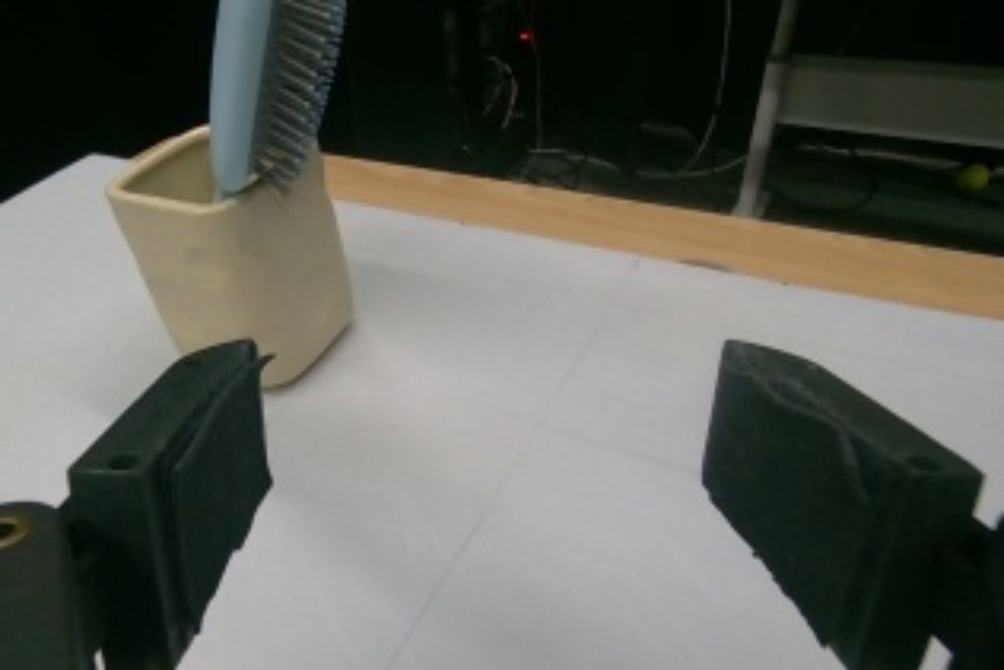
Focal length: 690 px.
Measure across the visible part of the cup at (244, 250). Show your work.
Real size ≈ 13.6 cm
Endpoints: (194, 132), (297, 375)
Size in pixels = sqrt((297 - 194)^2 + (375 - 132)^2) = 264 px
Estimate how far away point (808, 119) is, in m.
1.475
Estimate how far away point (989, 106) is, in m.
1.311
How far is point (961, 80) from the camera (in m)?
1.308
